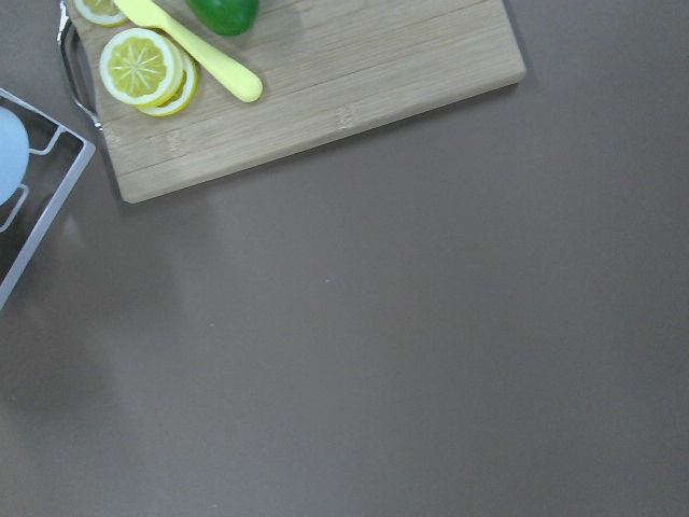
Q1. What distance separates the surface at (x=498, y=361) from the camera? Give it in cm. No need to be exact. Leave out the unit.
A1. 39

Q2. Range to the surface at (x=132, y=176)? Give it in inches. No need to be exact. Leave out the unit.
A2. 15

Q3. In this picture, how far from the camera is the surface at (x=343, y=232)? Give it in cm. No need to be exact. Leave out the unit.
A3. 40

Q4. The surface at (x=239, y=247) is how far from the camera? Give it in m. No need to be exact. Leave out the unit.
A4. 0.40

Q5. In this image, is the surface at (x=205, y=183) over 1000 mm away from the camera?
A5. No.

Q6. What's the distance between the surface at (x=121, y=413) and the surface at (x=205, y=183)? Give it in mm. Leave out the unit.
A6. 196

